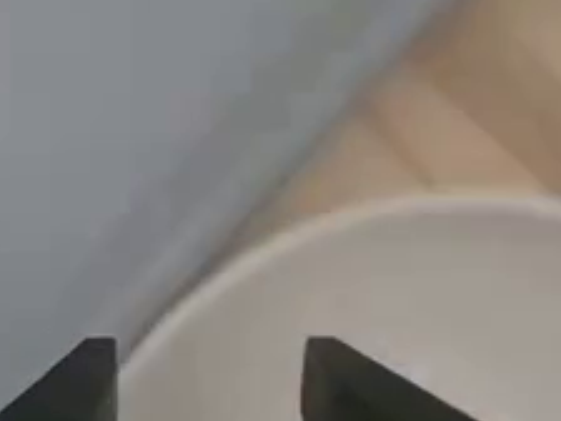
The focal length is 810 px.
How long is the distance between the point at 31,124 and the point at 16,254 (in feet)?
0.105

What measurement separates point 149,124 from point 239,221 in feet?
0.119

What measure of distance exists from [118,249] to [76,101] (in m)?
0.038

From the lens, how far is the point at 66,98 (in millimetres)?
195

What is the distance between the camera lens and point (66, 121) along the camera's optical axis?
0.638 feet

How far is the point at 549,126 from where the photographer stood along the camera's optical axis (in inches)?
9.28

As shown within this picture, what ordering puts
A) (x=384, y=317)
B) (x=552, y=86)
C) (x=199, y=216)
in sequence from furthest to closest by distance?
(x=552, y=86) → (x=384, y=317) → (x=199, y=216)

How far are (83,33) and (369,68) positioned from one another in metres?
0.070

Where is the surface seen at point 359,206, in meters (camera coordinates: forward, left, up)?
(0.206, -0.018, 0.001)

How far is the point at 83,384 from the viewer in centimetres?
8.6

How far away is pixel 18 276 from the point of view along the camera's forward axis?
7.32 inches

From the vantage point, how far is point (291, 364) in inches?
8.01

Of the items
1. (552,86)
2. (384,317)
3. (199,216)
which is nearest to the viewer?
(199,216)

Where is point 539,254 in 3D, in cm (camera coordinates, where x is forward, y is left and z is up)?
(22.3, -6.5, -1.1)

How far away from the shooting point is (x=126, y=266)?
18.7cm

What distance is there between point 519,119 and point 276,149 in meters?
0.077

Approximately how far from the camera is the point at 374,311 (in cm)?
21.0

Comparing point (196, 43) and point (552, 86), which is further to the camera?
point (552, 86)

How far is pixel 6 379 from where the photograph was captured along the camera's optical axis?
18.1 cm

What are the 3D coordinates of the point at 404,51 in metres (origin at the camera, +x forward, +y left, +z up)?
(0.223, -0.031, 0.042)

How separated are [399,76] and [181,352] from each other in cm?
9.3

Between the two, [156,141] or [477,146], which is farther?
[477,146]
